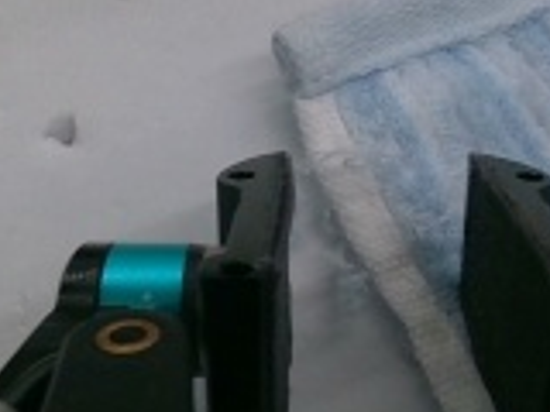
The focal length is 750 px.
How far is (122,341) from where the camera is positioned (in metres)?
0.069

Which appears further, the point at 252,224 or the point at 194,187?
the point at 194,187

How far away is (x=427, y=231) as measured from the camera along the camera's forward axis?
0.101 m

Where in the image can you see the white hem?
(386,245)

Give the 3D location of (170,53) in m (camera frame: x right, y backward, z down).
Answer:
(-0.019, -0.136, -0.028)

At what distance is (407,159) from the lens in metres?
0.108

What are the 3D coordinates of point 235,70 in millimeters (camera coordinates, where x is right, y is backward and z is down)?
(-7, -134, -24)

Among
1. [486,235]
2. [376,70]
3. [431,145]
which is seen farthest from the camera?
[376,70]

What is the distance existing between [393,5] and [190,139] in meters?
0.046

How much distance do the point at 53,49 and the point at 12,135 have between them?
0.020m

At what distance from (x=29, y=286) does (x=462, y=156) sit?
0.221 feet

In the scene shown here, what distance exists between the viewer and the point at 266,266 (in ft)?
0.229

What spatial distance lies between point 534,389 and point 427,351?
0.096ft

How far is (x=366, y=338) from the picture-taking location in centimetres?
10.8

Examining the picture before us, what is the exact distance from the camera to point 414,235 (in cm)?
10.1

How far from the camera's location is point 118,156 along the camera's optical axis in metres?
0.125

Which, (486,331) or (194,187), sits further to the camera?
(194,187)

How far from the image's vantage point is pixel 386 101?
129 mm
